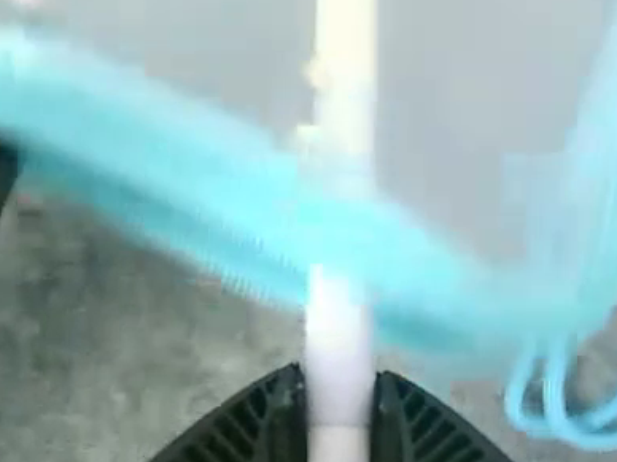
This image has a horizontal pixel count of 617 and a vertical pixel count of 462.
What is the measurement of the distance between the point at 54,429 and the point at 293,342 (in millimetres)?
85

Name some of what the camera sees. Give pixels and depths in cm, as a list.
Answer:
- white pen [337, 327]: 13.5 cm

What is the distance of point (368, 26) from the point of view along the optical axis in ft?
0.463

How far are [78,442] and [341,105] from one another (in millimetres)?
165

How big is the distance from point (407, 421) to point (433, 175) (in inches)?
4.68

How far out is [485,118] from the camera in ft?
0.725

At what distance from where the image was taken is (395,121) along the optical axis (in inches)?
8.81

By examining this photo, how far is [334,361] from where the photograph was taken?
0.133 m

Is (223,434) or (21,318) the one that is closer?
(223,434)

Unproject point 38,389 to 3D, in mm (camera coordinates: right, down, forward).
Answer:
(-88, 53, 245)

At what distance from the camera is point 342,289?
0.137 metres

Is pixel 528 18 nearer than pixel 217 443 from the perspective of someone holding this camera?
No

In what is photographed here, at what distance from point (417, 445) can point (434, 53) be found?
14.3 cm

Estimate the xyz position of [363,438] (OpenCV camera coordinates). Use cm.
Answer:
(1.0, 3.8, 13.0)

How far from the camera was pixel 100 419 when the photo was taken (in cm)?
24.4

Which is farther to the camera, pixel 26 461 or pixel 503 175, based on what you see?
pixel 26 461

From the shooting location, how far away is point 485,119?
22.1 cm

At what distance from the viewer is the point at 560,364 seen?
0.225 metres
